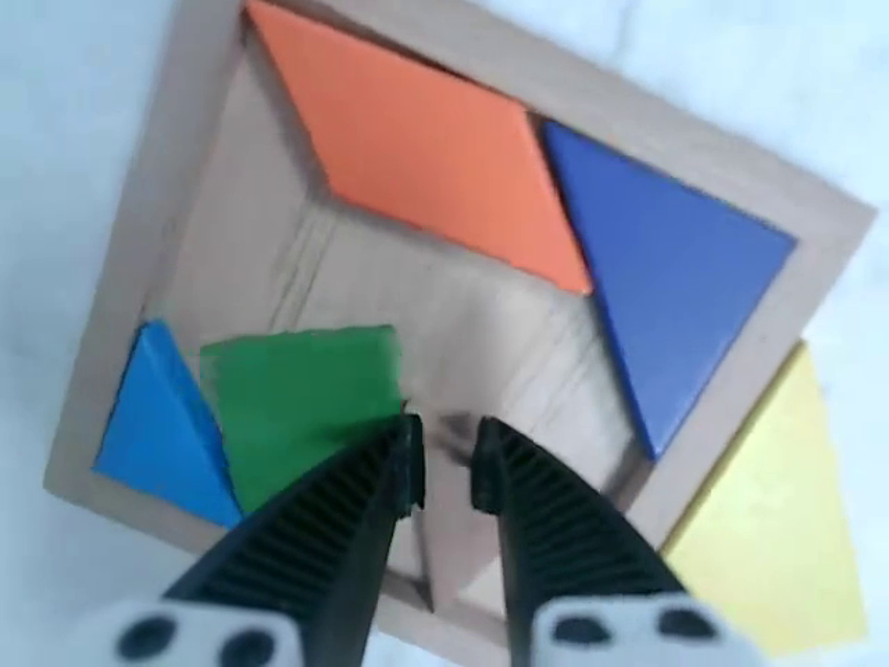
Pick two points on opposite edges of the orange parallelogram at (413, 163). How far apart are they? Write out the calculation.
True size ≈ 2.5 cm
Edge pixels: (392, 217), (449, 74)
Size in the image = √((449 − 392)² + (217 − 74)²) = 154 px
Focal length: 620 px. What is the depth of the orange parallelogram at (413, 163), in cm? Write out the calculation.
Distance from the camera = focal length × true size ÷ size in the image = 620 × 2.5 ÷ 154 = 10.1 cm
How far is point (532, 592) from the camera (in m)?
0.080
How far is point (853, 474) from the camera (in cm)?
12.5
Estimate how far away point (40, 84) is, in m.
0.108
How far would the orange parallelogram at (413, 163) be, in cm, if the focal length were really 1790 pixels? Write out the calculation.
Distance from the camera = focal length × true size ÷ size in the image = 1790 × 2.5 ÷ 154 = 29.1 cm
